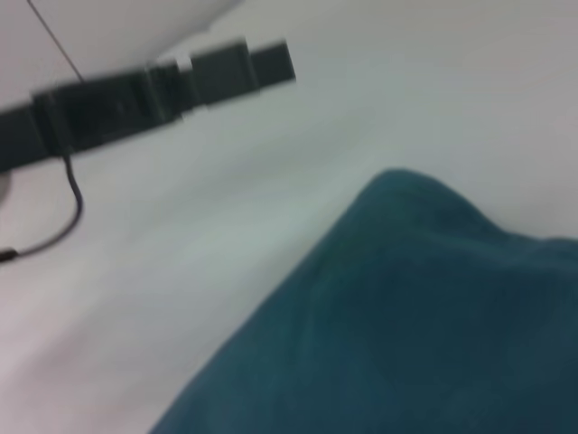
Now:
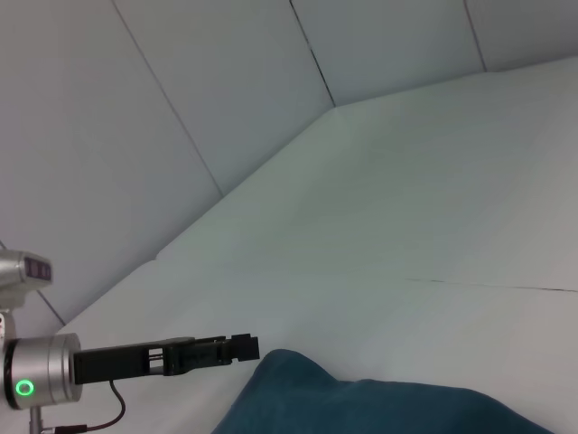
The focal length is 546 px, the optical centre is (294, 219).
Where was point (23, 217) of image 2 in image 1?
out of view
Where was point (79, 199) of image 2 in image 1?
out of view
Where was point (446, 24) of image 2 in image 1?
out of view
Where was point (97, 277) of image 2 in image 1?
[136, 47]
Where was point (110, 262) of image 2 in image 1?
[153, 31]
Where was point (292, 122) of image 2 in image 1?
out of view
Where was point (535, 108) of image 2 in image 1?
out of view
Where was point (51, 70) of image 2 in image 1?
out of view
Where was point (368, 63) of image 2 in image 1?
out of view
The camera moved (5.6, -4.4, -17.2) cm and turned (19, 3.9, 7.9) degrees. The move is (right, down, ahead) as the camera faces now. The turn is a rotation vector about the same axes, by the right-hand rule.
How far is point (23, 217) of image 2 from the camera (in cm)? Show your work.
In image 1: out of view, so can't triangulate
Depth: about 87.5 cm
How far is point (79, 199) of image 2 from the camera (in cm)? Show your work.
In image 1: out of view, so can't triangulate
Depth: about 93.0 cm
